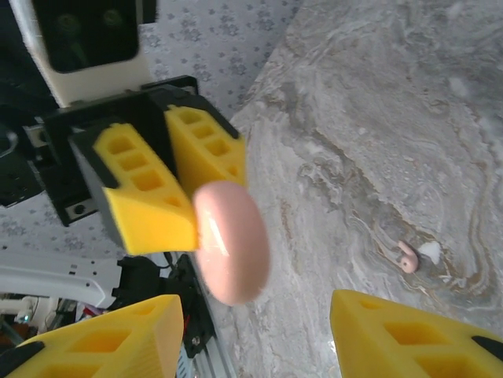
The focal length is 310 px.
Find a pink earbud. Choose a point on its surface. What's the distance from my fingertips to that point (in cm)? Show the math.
Where the fingertips would meet: pixel (256, 305), depth ~ 9.4 cm
Pink earbud: pixel (409, 261), depth ~ 29.4 cm
Ahead = object depth - fingertip depth = 29.4 - 9.4 = 20.0 cm
Right of the fingertips ~ 15.0 cm
Down from the fingertips ~ 3.5 cm
Total distance = sqrt(ahead**2 + right**2 + down**2) = sqrt(20.0**2 + 15.0**2 + 3.5**2) = 25.2 cm
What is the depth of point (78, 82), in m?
0.149
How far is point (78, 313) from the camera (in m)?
1.020
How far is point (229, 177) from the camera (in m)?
0.131
